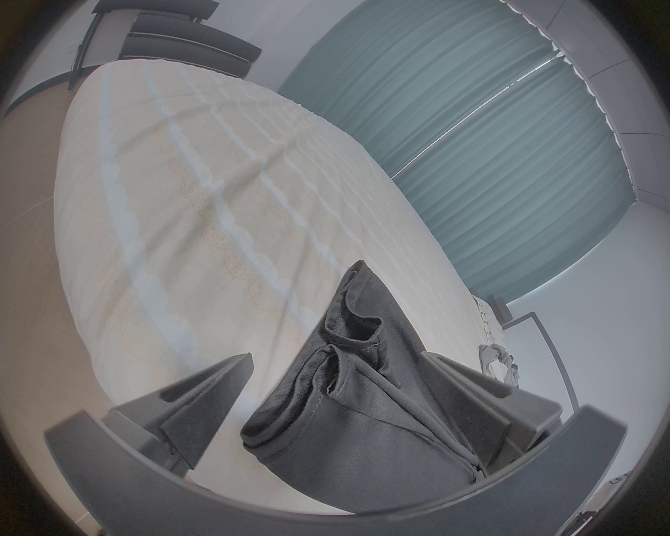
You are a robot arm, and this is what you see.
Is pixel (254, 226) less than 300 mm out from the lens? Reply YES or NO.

YES.

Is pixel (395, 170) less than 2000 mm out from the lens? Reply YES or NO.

YES.

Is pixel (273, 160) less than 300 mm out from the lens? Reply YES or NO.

YES.

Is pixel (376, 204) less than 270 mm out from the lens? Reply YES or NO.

NO.

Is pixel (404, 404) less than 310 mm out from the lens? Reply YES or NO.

YES.

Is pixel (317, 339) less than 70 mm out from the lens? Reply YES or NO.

NO.

